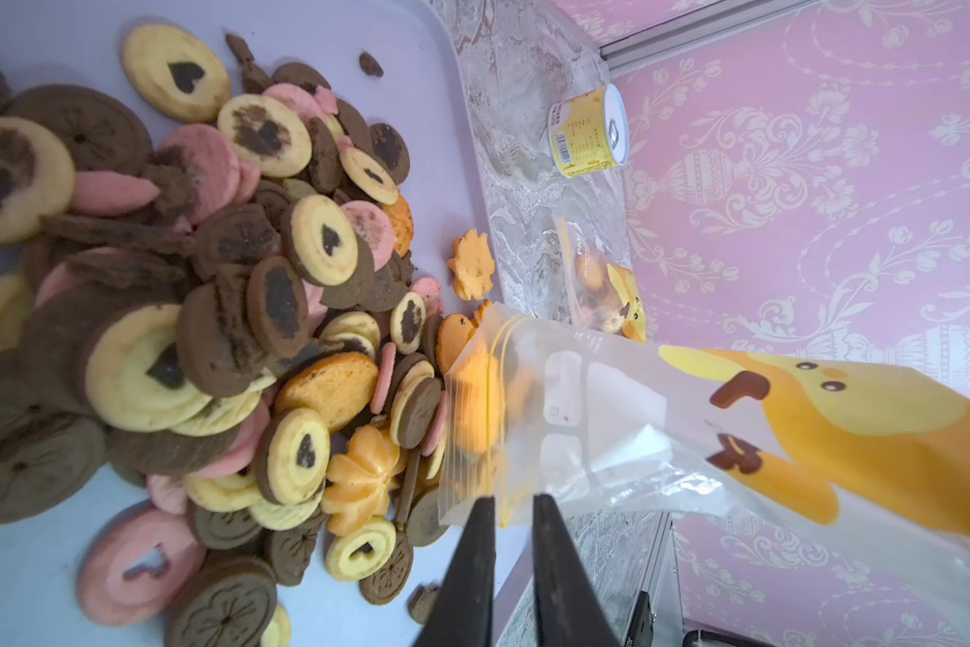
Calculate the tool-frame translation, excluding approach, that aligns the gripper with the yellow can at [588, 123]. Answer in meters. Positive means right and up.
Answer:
[0.071, 0.052]
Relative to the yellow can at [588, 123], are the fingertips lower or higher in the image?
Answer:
lower
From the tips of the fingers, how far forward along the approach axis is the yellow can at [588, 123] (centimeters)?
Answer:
34.5
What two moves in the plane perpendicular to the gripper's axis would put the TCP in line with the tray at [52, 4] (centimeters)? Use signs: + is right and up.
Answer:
[-13.6, 10.7]
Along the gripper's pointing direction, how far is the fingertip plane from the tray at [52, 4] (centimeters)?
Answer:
7.6
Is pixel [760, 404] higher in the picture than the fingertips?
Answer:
yes
